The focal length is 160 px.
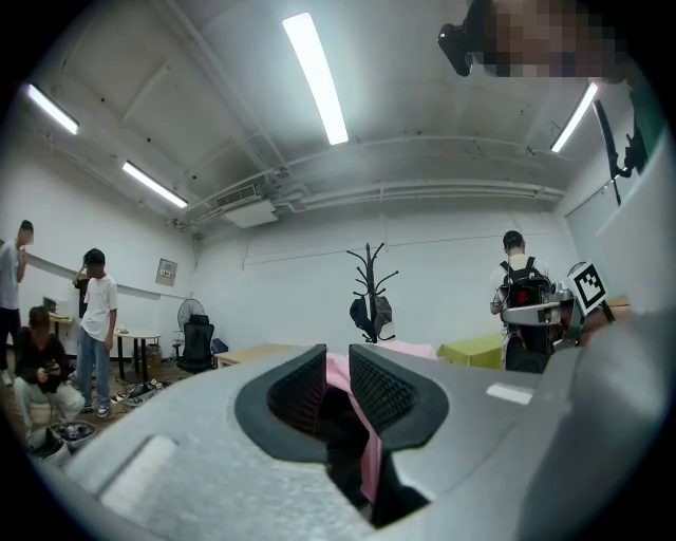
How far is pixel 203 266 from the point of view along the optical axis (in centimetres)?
327.2

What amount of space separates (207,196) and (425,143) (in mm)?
4090

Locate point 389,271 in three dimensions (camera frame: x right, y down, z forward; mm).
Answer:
(769, 39, 2234)

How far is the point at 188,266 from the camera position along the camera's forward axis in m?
3.179

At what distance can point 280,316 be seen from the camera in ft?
8.044

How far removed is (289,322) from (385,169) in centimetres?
302.8

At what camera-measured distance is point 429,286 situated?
2.032 meters

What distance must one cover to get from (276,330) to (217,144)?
3.053 m

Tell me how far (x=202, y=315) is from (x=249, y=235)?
183.0cm

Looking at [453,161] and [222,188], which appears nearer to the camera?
[453,161]

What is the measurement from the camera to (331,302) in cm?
231.8

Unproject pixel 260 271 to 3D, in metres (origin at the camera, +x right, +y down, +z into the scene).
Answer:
(-1.394, 0.050, 2.785)

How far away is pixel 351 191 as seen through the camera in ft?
6.686

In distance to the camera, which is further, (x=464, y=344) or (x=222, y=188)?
(x=222, y=188)

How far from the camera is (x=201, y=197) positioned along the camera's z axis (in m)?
2.460

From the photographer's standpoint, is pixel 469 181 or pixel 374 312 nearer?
pixel 374 312

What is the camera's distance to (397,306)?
2063 millimetres

